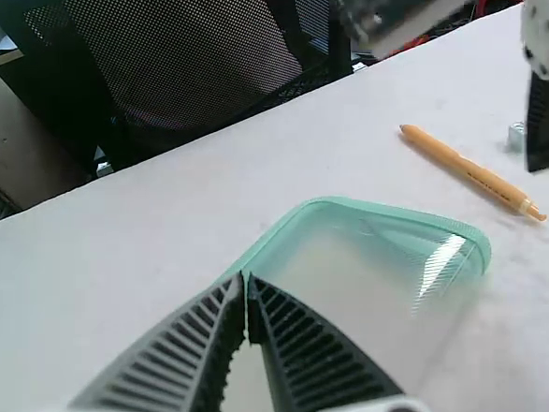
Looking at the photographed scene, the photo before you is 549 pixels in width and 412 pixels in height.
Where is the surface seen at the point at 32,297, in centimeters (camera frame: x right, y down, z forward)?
(-20.4, 7.7, 35.7)

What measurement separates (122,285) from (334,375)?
0.28m

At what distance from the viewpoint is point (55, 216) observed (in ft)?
1.47

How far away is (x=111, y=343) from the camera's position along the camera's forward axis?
29.0cm

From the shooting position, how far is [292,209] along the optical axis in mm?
334

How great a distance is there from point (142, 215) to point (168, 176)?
2.24 inches

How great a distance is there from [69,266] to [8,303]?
0.184 feet

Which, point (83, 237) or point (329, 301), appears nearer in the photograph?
point (329, 301)

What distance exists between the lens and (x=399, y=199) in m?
0.31

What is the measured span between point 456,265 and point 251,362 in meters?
0.14

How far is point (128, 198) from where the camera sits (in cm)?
42.5

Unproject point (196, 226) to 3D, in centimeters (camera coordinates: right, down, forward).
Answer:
(-6.5, 1.7, 35.3)

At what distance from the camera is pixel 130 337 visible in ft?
0.94

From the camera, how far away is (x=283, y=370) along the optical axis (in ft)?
0.30

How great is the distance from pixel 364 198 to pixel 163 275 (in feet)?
0.54

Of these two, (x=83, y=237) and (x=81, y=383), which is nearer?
(x=81, y=383)

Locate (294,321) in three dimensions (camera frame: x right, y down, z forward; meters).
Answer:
(0.005, 0.029, 0.106)

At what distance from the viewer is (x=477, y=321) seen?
23.3cm

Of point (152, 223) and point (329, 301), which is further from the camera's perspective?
point (152, 223)

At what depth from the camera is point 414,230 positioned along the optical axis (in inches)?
11.22

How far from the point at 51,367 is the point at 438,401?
0.25m
